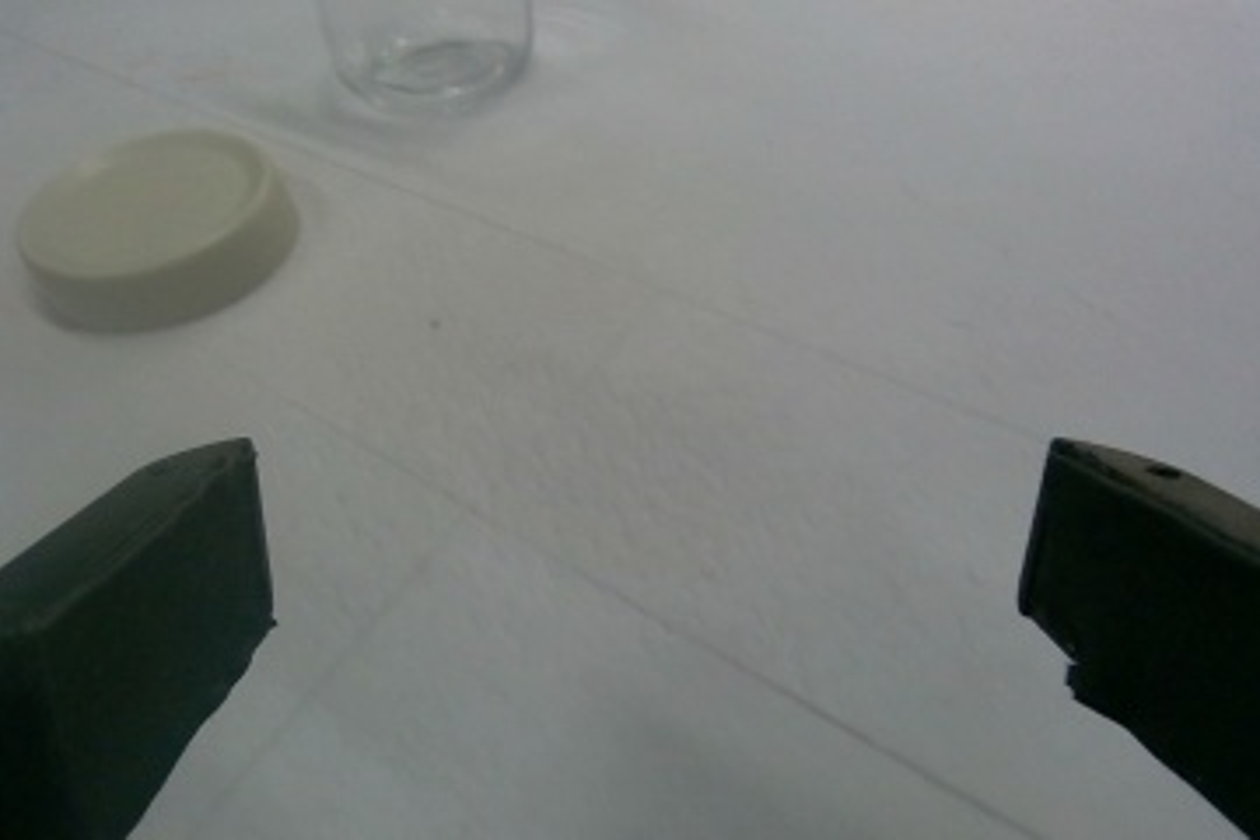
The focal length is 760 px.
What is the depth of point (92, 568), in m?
0.060
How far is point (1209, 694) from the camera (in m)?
0.068
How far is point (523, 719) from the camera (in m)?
0.155
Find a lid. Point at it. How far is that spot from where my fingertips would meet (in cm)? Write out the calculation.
Where the fingertips would meet: at (632, 463), depth ≈ 11.2 cm
Lid: at (159, 222), depth ≈ 24.0 cm
Forward = object depth − fingertip depth = 24.0 − 11.2 = 12.8 cm
Right of the fingertips ≈ -14.0 cm
Down from the fingertips ≈ -6.9 cm
Straight-line distance = √(forward² + right² + down²) = √(12.8² + (-14.0)² + (-6.9)²) = 20.2 cm
